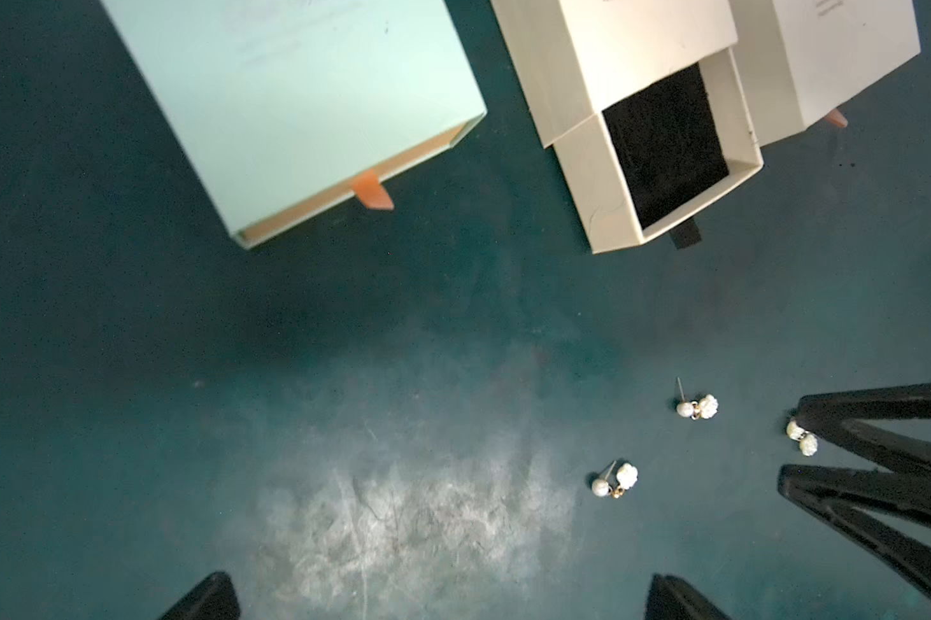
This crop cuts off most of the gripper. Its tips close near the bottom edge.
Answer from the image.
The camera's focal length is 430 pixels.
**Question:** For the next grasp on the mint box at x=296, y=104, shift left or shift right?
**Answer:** left

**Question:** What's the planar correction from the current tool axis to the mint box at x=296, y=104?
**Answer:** left 0.042 m; up 0.094 m

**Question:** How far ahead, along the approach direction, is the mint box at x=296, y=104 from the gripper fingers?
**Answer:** 0.077 m

